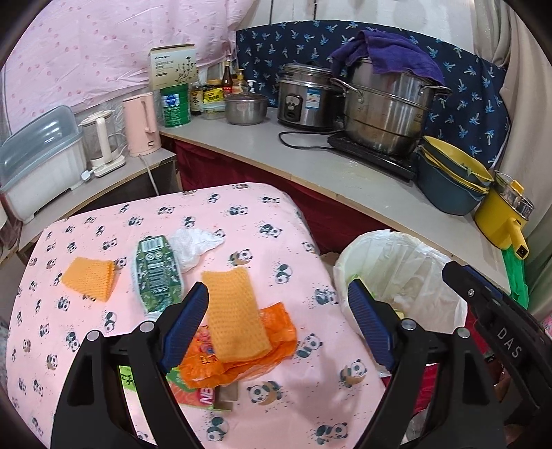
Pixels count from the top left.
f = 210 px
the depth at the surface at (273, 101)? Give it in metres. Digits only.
1.096
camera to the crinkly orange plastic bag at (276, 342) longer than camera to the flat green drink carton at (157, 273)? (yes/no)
No.
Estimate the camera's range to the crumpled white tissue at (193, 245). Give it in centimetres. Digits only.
31.4
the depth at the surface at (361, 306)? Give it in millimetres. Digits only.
92
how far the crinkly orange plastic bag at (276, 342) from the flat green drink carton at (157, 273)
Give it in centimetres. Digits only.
17.3
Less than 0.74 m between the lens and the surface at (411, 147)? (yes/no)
Yes.
